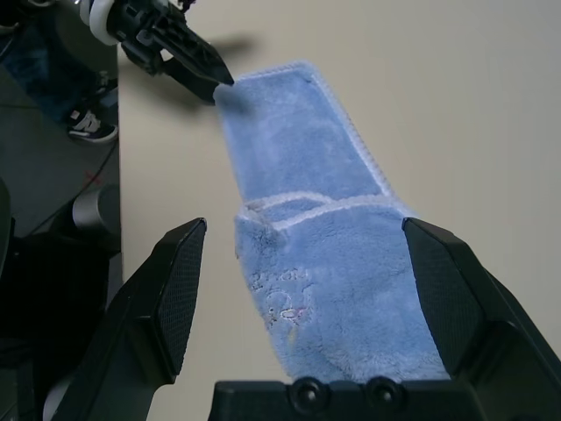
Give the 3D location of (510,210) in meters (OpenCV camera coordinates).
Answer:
(0.174, 0.000, 0.254)

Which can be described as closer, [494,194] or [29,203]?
[494,194]

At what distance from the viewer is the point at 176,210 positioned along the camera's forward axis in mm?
297

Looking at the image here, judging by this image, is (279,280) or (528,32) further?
(528,32)

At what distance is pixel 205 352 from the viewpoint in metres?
0.248

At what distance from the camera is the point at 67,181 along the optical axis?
1323 mm

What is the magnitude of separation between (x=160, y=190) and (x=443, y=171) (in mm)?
241

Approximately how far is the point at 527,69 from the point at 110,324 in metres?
0.385

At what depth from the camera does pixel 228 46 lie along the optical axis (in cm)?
39.1

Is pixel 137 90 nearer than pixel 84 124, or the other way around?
pixel 137 90

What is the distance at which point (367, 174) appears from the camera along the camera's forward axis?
279 mm

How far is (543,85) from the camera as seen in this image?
0.299 m

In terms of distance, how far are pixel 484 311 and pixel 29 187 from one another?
159.8 cm

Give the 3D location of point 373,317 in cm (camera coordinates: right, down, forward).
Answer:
(6.1, 6.7, 21.5)

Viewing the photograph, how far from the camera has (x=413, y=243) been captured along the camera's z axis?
120 mm

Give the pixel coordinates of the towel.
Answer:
(307,219)

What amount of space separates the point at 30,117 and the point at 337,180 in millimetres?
1686

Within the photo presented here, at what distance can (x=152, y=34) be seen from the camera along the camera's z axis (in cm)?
31.1
